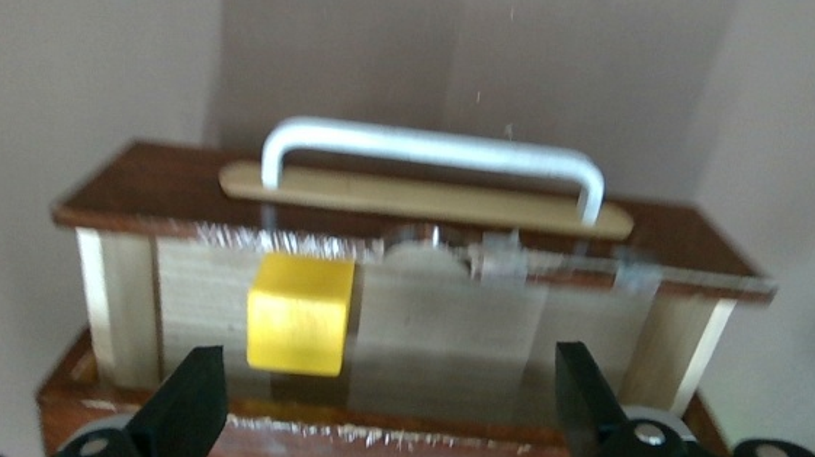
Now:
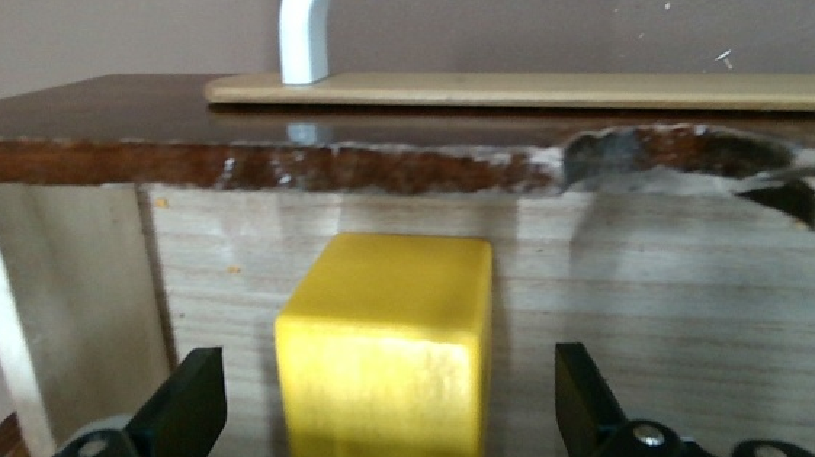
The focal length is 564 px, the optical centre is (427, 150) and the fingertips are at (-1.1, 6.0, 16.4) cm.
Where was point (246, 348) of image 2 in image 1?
[209, 297]
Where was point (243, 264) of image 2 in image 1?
[212, 255]
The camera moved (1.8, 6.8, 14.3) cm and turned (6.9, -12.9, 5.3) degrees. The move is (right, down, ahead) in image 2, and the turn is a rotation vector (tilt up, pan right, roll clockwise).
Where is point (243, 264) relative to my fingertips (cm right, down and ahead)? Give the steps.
In image 1: (212, 255)
Lens distortion: small
With the camera's turn undone = (212, 255) rotated by (-6.9, 12.9, -5.3) degrees = (357, 333)
Parallax in x = 357 - 243 = 114 px
Pixels from centre = 357 - 427 = -70 px
Depth = (focal length × move right - pixels from centre × move ahead) / parallax = (564 × 1.8 - (-70) × 14.3) / 114 = (1015.2 - (-1001)) / 114 = 2016.2 / 114 = 17.7 cm
Right of the camera = (x - centre x) × depth / focal length = (243 - 427) × 17.7 / 564 = -5.8 cm
Down from the camera = (y - centre y) × depth / focal length = (264 - 150) × 17.7 / 564 = 3.6 cm
From the fingertips = (right, down, depth) - fingertips = (-5.8, 3.6, 17.7) - (-1.1, 6.0, 16.4) = (-4.7, -2.4, 1.3) cm
Is that point where the fingertips would close? no
